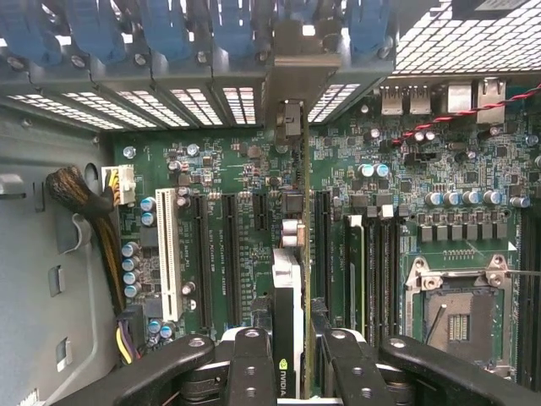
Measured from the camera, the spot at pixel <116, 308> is 222 millimeters away.
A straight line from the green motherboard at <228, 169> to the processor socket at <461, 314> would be 190 millimeters long.
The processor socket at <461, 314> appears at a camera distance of 231 millimeters.
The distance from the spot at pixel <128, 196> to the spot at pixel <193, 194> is 40 millimeters.
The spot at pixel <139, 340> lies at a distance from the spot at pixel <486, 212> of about 249 millimeters.
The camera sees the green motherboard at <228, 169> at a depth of 221 millimeters.
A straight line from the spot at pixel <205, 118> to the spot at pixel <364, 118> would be 105 millimeters long.
